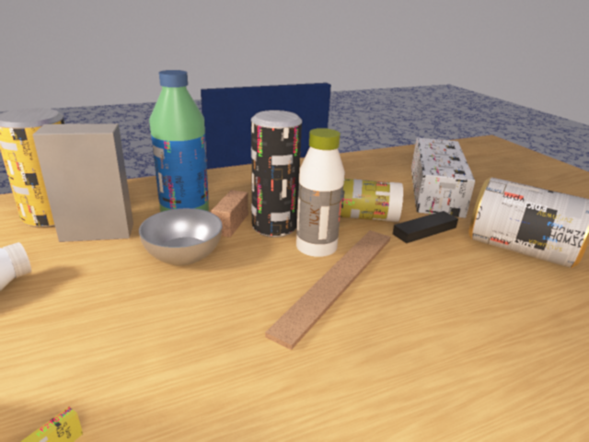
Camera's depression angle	28 deg
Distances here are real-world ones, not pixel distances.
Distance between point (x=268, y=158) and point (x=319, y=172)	2.4 in
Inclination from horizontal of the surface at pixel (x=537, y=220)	63 deg
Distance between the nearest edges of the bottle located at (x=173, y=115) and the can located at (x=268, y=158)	2.5 in
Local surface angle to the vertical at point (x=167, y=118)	28 deg
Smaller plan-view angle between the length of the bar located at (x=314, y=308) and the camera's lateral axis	58 deg
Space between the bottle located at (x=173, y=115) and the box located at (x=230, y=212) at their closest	1.1 in
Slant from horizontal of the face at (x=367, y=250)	0 deg
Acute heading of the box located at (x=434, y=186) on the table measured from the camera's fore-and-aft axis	10 deg
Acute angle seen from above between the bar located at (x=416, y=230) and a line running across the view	31 deg
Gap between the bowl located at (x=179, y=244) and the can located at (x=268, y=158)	1.7 in
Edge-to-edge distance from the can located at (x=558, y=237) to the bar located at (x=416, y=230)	0.7 in
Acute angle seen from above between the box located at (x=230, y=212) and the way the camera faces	13 deg
